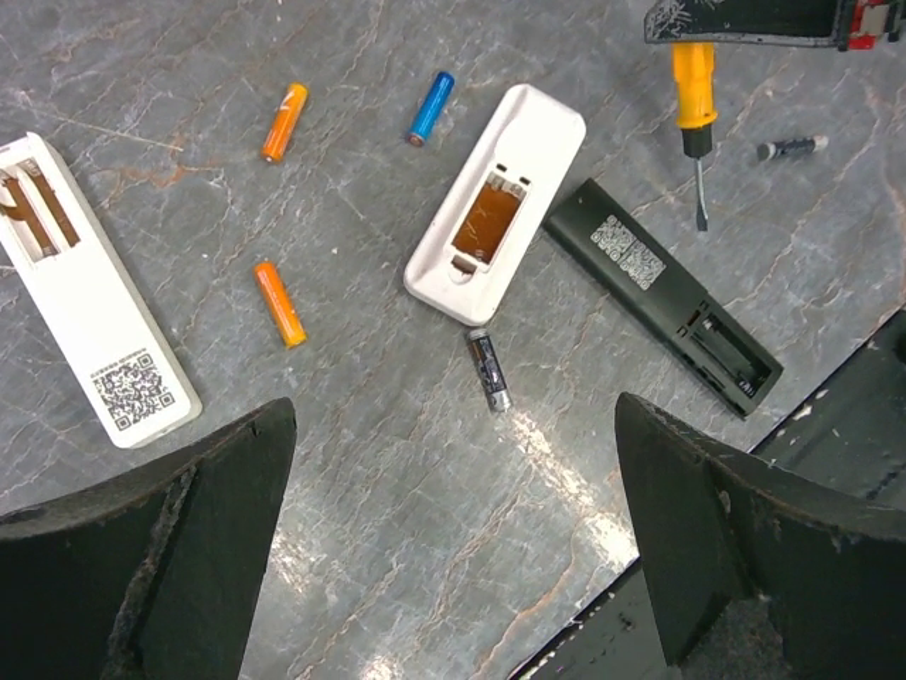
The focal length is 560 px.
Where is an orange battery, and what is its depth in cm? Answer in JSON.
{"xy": [265, 272], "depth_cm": 26.5}
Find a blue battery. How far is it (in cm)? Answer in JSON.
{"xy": [429, 112], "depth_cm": 29.2}
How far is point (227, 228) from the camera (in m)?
0.275
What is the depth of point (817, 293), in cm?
32.2
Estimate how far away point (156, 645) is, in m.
0.082
